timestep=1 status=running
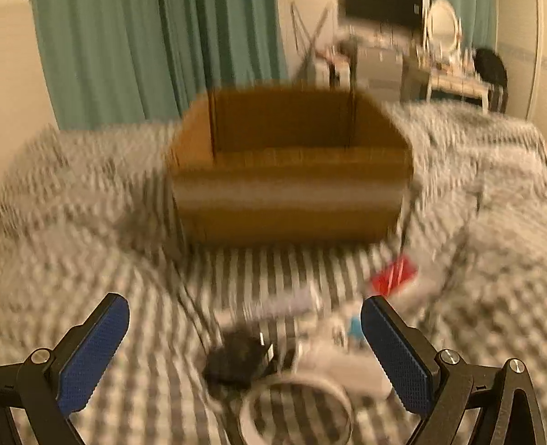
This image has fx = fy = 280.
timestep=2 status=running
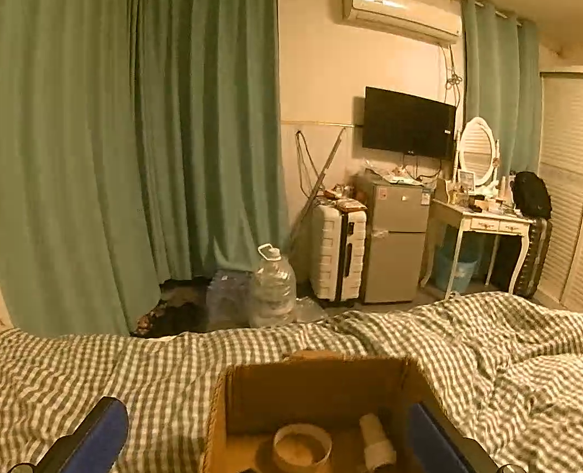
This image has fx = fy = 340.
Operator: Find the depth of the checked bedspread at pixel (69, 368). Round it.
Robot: 52 cm
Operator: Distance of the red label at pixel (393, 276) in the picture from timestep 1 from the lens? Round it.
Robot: 28 cm
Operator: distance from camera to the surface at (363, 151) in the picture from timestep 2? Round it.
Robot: 232 cm
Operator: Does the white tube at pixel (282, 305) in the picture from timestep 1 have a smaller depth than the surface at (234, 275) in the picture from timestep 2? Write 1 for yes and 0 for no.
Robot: 1
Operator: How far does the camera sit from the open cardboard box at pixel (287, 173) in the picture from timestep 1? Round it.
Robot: 28 cm
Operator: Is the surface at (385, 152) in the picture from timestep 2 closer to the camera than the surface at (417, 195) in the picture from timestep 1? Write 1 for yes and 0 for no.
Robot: 0
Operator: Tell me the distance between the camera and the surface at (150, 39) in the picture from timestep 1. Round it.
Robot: 152 cm
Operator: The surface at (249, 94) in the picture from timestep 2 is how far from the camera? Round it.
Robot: 208 cm
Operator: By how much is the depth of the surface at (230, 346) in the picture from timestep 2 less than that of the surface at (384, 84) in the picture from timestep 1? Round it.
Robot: 122 cm
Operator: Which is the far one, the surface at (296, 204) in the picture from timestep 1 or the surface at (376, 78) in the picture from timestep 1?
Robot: the surface at (376, 78) in the picture from timestep 1
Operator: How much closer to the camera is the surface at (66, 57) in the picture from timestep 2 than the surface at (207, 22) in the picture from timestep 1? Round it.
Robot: 81 cm
